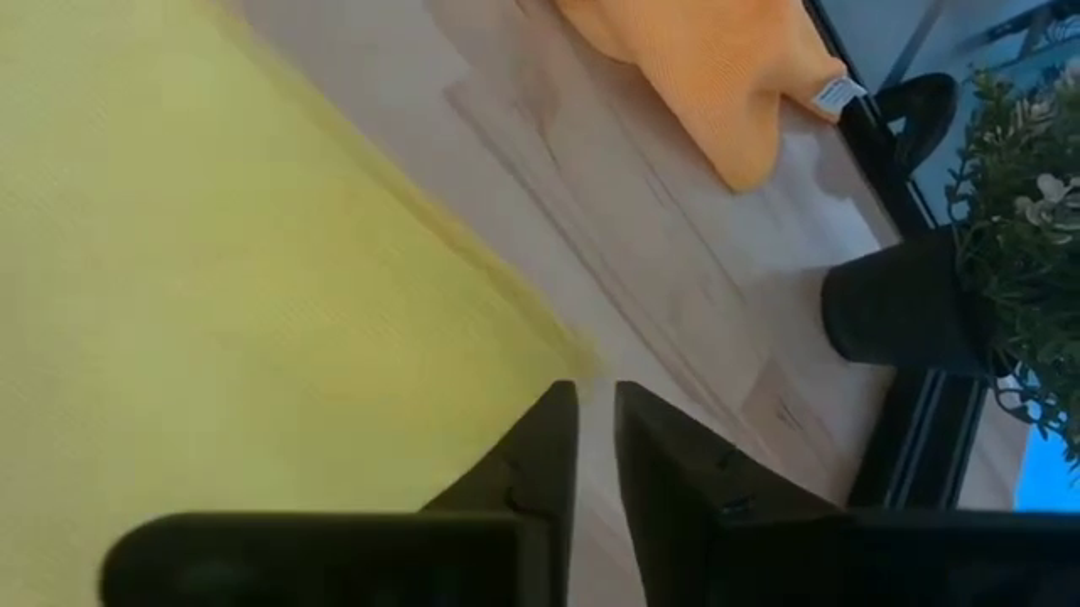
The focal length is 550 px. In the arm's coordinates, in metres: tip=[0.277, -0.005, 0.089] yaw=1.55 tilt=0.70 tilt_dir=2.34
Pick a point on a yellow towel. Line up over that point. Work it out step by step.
Yellow towel: pixel (279, 351)
Going straight down, the gripper lands at: (416, 386)
Offset right in the picture ≈ -0.047 m
Offset up in the picture ≈ 0.012 m
Picture right, in the arm's axes = (cos(yaw), sin(yaw)) = (cos(1.55), sin(1.55)) = (0.021, 1.000)
Picture up, in the arm's axes = (-sin(yaw), cos(yaw)) = (-1.000, 0.021)
Move = offset right · picture right + offset up · picture up = -0.047 · (0.021, 1.000) + 0.012 · (-1.000, 0.021) = (-0.013, -0.047) m
New position = tip + move = (0.277, -0.005) + (-0.013, -0.047) = (0.264, -0.052) m
Length of the move = √((-0.013)² + (-0.047)²) = 0.049 m
Lined up before the move (within 0.02 m)? 0.049 ≥ 0.02, so no
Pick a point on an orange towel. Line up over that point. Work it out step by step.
Orange towel: pixel (729, 53)
Going straight down, the gripper lands at: (416, 386)
Offset right in the picture ≈ 0.143 m
Offset up in the picture ≈ 0.163 m
Picture right, in the arm's axes = (cos(yaw), sin(yaw)) = (cos(1.55), sin(1.55)) = (0.021, 1.000)
Picture up, in the arm's axes = (-sin(yaw), cos(yaw)) = (-1.000, 0.021)
Move = offset right · picture right + offset up · picture up = 0.143 · (0.021, 1.000) + 0.163 · (-1.000, 0.021) = (-0.160, 0.146) m
New position = tip + move = (0.277, -0.005) + (-0.160, 0.146) = (0.117, 0.141) m
Length of the move = √((-0.160)² + 0.146²) = 0.217 m
Lined up before the move (within 0.02 m)? 0.217 ≥ 0.02, so no
